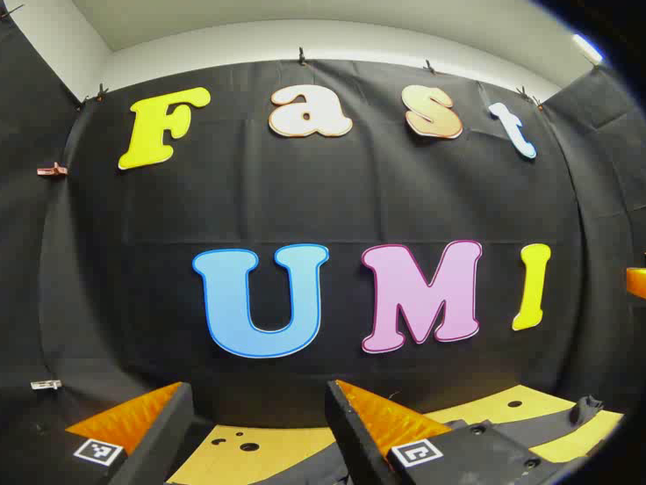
Query: I'd like to know which is nearer the camera: the spot at (123, 184) or the yellow worktop seen at (226, 464).
(A) the yellow worktop seen at (226, 464)
(B) the spot at (123, 184)
Result: A
Query: I'd like to know which is nearer the camera: the spot at (82, 126) or the spot at (24, 213).
(A) the spot at (82, 126)
(B) the spot at (24, 213)
Result: B
Query: I'd like to know which is nearer the camera: the spot at (172, 116) or the spot at (104, 342).
(A) the spot at (104, 342)
(B) the spot at (172, 116)
Result: A
Query: I'd like to know which is nearer the camera: the spot at (291, 353) or the spot at (376, 419).
(A) the spot at (291, 353)
(B) the spot at (376, 419)
Result: B
Query: Please estimate how far the yellow worktop seen at (226, 464) lies from the spot at (82, 126).
(A) 190.8 cm
(B) 126.5 cm
Result: B
Query: Estimate how far the spot at (24, 213) lies from the spot at (172, 116) in the physical scene.
(A) 55.6 cm
(B) 106.7 cm
Result: A
